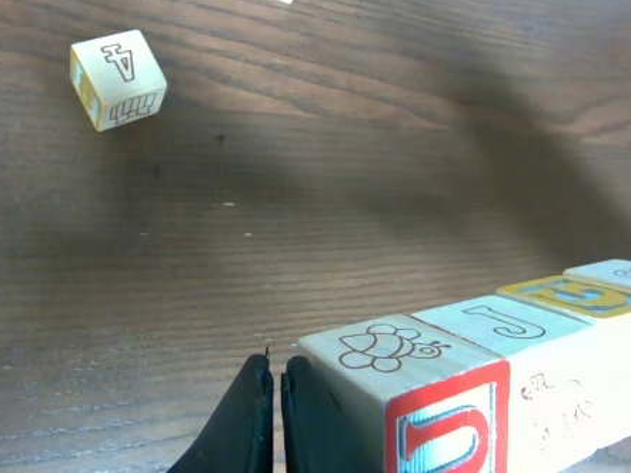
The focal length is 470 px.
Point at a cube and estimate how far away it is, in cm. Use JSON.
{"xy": [116, 73], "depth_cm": 19.2}
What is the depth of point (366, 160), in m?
0.272
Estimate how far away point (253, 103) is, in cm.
25.1
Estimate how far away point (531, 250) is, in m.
0.310
